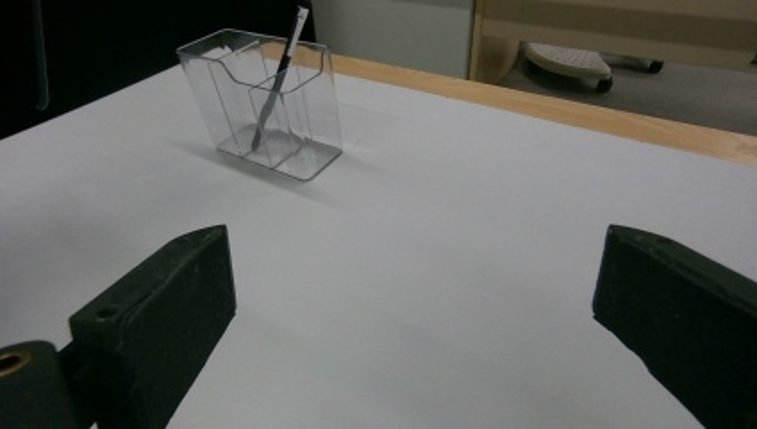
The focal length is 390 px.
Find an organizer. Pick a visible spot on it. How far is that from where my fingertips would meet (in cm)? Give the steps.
Where the fingertips would meet: pixel (408, 236), depth ≈ 11.2 cm
Organizer: pixel (304, 134), depth ≈ 32.3 cm
Ahead = object depth - fingertip depth = 32.3 - 11.2 = 21.1 cm
Right of the fingertips ≈ -7.0 cm
Down from the fingertips ≈ -7.2 cm
Distance = √(ahead² + right² + down²) = √(21.1² + (-7.0)² + (-7.2)²) = 23.4 cm
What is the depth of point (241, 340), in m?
0.236
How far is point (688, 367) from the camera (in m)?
0.071
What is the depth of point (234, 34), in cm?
36.0
